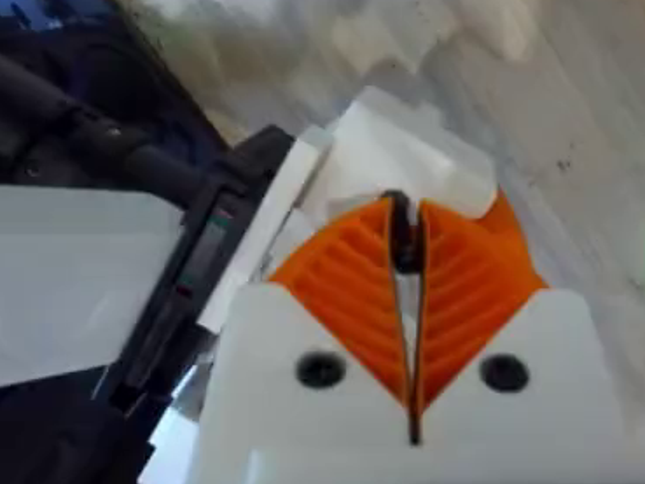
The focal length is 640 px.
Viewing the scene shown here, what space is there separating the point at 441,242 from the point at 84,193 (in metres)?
0.112

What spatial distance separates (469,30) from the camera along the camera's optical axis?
32.5 cm

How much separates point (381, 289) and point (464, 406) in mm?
41

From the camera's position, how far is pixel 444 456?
3.67 inches

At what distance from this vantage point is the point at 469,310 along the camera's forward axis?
0.134m

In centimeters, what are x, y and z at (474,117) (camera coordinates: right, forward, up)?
(8.4, 34.4, 6.9)

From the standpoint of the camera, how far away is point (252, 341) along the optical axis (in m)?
0.126

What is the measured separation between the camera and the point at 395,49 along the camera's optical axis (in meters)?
0.344

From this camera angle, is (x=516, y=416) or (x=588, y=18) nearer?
(x=516, y=416)

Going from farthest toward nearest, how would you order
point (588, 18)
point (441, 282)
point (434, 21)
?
point (434, 21), point (588, 18), point (441, 282)

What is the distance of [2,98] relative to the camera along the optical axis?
229 millimetres

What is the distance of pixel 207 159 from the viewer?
40.2cm

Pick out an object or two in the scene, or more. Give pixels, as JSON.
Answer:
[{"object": "small dark screw", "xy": [401, 233]}]

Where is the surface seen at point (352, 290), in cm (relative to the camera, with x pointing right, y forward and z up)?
(0.7, 14.3, -1.1)

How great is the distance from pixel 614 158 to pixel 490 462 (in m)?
0.280

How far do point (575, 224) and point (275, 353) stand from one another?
0.275 metres

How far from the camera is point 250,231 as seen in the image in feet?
0.643

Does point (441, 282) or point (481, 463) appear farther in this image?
point (441, 282)
